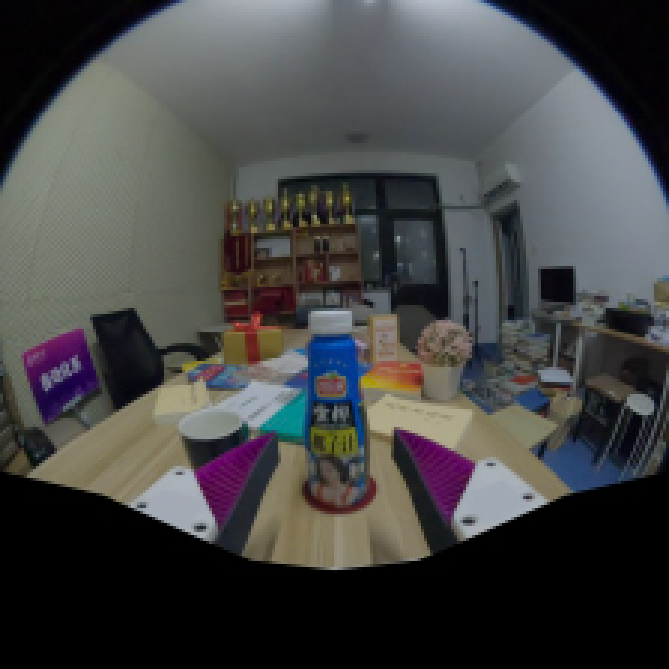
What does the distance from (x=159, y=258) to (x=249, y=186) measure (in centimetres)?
208.0

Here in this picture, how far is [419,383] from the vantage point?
0.570 metres

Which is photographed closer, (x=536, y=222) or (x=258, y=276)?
(x=536, y=222)

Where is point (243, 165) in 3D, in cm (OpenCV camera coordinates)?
(-142.2, -256.4, 320.4)

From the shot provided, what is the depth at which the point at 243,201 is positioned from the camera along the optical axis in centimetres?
333.6

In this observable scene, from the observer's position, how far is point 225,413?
0.886 ft

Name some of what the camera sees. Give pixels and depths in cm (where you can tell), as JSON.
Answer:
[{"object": "white cup", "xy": [213, 434]}, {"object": "plastic bottle", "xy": [335, 407], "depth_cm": 22.1}, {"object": "wooden desk", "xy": [135, 449], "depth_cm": 31.7}]

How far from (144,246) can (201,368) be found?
5.695 feet

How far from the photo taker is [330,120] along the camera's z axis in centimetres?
232.2

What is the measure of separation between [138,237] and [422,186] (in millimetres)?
3700

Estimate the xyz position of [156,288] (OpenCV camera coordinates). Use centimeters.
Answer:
(-160.8, -40.2, 190.8)

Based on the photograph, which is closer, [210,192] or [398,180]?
[210,192]

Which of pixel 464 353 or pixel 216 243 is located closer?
pixel 464 353

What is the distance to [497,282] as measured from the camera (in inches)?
135.08

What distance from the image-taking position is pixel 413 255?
11.446 ft

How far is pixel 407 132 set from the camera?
2563mm

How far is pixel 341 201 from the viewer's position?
10.726 feet

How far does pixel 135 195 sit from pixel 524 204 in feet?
13.324
